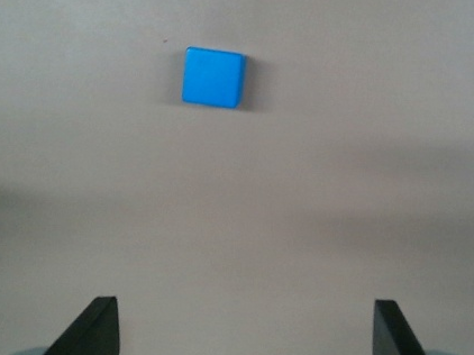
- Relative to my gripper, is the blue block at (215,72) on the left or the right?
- left
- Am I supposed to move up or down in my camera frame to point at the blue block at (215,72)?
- up
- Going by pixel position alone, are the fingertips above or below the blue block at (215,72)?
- below
